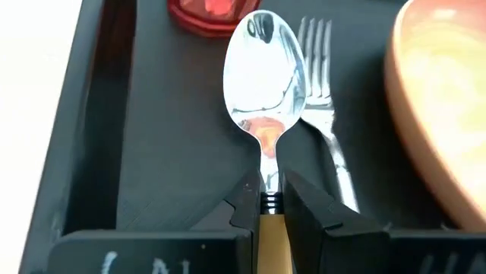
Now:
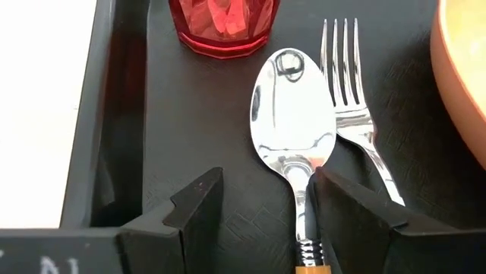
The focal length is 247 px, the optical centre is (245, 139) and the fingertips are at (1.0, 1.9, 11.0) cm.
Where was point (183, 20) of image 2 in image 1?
out of view
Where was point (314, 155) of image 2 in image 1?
[282, 119]
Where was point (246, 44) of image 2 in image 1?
[230, 25]
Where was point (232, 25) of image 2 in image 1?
[219, 6]
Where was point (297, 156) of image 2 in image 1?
[266, 118]
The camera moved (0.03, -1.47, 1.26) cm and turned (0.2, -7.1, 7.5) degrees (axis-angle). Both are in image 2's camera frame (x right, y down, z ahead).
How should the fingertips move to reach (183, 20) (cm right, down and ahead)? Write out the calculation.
Match in image 1: out of view, so can't triangulate
Estimated depth ≈ 13.4 cm
Right of the camera = (x - centre x) × depth / focal length = (183 - 245) × 13.4 / 247 = -3.4 cm
Down from the camera = (y - centre y) × depth / focal length = (20 - 139) × 13.4 / 247 = -6.5 cm
From the fingertips = (right, down, depth) - fingertips = (-3.4, -6.5, 13.4) - (1.0, 1.9, 11.0) = (-4.4, -8.4, 2.4) cm
Between the fingers? no
